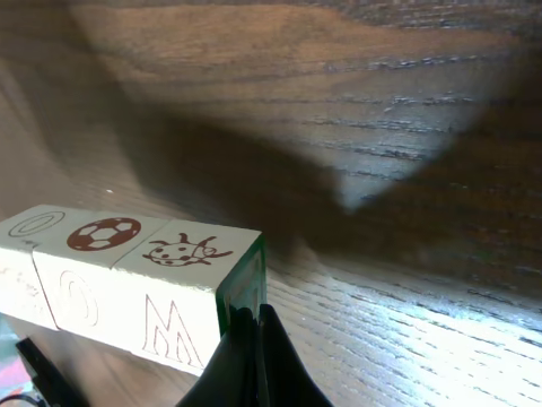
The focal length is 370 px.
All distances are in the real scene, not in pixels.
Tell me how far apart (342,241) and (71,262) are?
0.073 meters

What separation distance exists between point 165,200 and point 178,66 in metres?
0.056

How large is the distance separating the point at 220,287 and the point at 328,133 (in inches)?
1.75

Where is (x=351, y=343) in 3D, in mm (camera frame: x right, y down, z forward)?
(24, 41, 110)

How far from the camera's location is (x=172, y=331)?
0.299 feet

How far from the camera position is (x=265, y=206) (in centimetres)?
11.2

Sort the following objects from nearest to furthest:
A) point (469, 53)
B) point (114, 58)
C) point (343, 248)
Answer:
point (469, 53)
point (343, 248)
point (114, 58)

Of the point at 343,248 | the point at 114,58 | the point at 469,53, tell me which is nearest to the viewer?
the point at 469,53

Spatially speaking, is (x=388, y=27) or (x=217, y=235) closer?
(x=388, y=27)

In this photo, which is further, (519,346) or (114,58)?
(114,58)

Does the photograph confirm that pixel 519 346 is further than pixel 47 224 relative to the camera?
No

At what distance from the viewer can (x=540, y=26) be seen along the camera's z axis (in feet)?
0.195

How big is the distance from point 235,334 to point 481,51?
7.0cm

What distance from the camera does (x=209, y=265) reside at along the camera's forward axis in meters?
0.091

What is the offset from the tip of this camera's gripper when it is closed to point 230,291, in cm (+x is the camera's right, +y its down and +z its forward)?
(-0.3, -1.3, -0.7)

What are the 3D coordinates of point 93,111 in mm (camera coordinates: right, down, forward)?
(-80, -42, 160)

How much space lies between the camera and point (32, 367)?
513mm

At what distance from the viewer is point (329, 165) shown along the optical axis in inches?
3.64

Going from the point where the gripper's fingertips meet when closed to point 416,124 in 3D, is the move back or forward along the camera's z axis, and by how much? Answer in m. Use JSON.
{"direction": "back", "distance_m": 0.019}

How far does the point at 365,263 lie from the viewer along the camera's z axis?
0.097 m

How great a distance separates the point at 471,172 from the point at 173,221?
0.268ft

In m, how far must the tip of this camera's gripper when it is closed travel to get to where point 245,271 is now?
0.017

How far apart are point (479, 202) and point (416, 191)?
12 mm

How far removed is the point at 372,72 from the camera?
7.8cm

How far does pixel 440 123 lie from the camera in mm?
73

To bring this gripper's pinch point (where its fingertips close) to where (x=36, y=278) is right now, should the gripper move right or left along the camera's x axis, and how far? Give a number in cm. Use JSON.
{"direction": "left", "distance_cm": 6.2}

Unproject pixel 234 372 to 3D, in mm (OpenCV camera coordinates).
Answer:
(-6, 29, 63)
